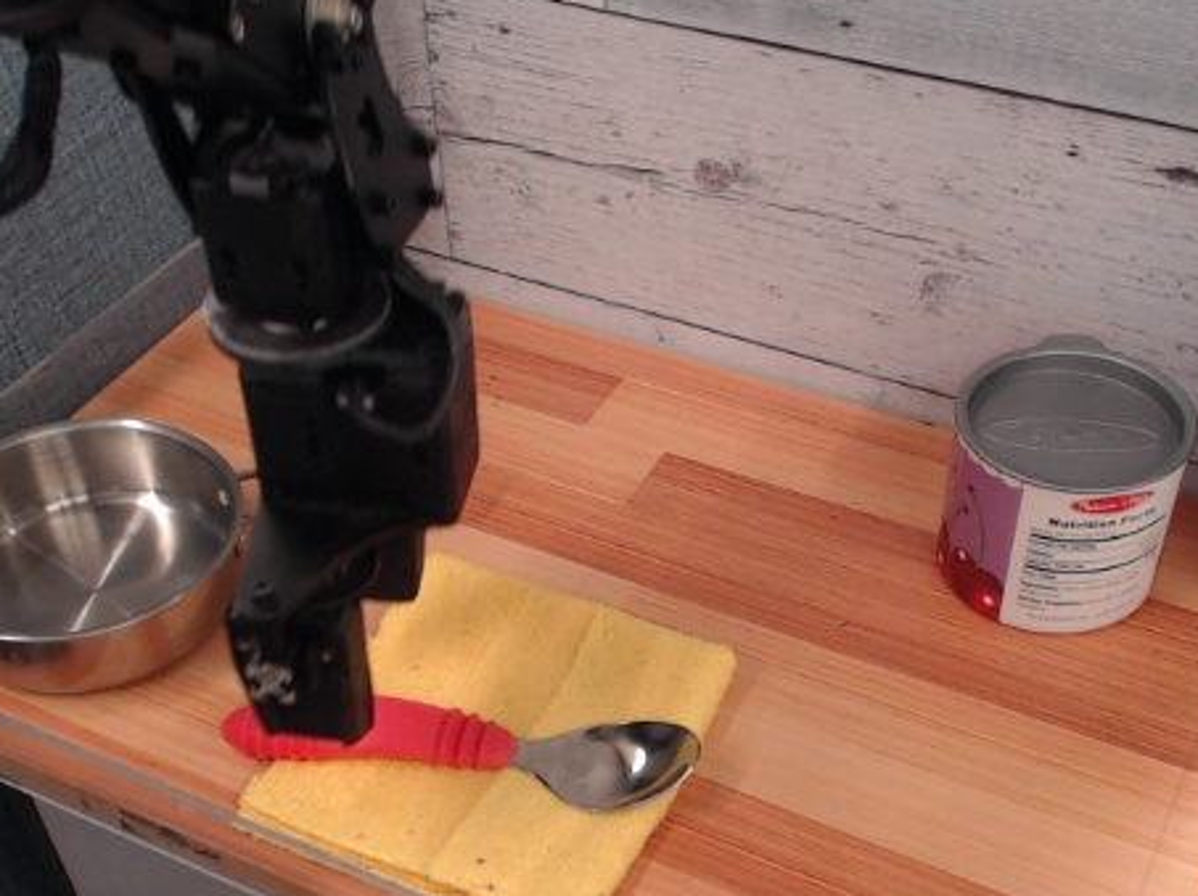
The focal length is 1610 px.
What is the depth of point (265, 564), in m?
0.354
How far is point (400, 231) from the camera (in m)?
0.343
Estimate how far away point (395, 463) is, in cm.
35.9
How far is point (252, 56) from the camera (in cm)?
27.6
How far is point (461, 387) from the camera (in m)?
0.361
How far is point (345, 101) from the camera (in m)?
0.303
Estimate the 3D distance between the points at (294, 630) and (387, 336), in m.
0.070
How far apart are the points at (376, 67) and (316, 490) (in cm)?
9.7
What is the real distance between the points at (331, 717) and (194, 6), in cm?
17.8
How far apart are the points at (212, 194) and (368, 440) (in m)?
0.062
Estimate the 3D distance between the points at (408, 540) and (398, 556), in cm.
0.7
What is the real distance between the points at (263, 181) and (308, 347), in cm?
3.5
